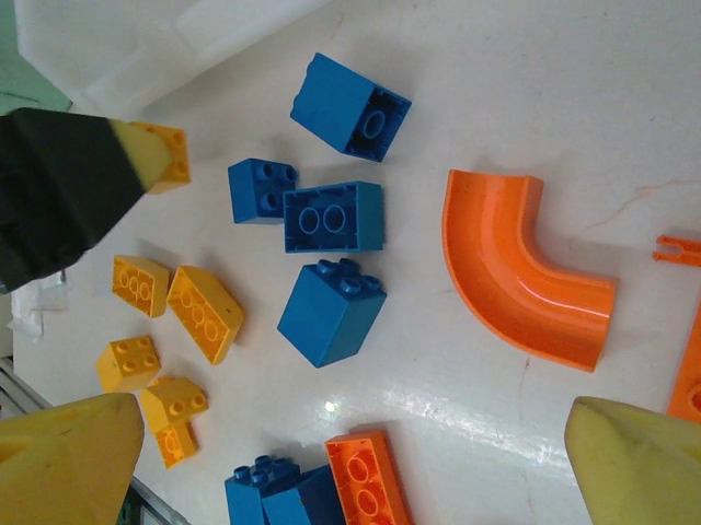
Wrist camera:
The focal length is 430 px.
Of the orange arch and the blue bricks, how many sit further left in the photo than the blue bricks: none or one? none
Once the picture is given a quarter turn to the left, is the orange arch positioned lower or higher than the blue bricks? higher
